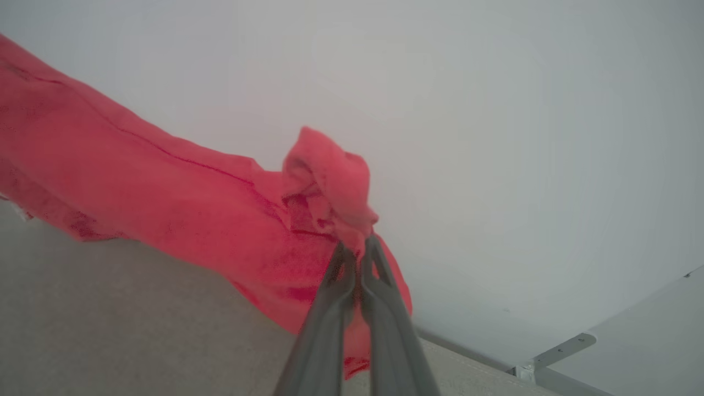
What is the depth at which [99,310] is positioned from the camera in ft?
0.834

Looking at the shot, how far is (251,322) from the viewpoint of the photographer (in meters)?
0.274

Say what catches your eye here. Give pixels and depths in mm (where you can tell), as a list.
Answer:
- grey table [109,329]: 243 mm
- garment [164,187]

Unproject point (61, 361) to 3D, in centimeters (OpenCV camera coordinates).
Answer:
(-24.9, 14.2, 21.7)

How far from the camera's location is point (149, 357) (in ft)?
0.767

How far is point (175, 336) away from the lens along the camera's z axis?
251 millimetres

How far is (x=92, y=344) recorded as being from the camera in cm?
23.2

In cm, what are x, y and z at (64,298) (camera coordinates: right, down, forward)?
(-28.6, 10.2, 25.6)

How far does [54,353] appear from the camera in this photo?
8.65 inches

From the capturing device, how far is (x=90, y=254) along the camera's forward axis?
29.5 centimetres

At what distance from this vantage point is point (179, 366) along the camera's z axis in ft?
0.766
